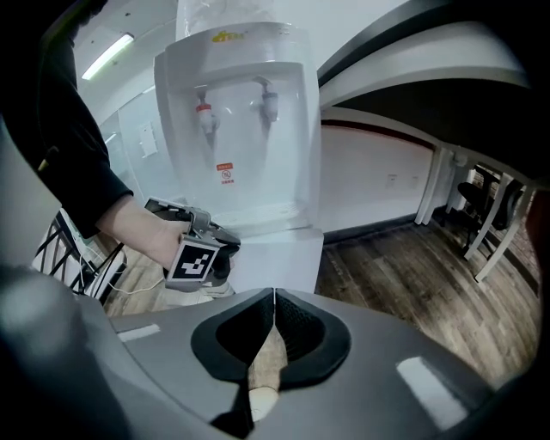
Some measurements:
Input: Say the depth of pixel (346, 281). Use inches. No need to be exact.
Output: 22in, roughly.
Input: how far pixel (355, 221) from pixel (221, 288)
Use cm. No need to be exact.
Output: Best guess: 81cm.
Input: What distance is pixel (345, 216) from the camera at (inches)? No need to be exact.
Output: It's 27in away.
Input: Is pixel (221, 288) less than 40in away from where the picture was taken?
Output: yes
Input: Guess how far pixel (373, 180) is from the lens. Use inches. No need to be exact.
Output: Approximately 23in.
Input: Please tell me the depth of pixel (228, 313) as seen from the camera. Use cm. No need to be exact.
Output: About 6cm from the camera.
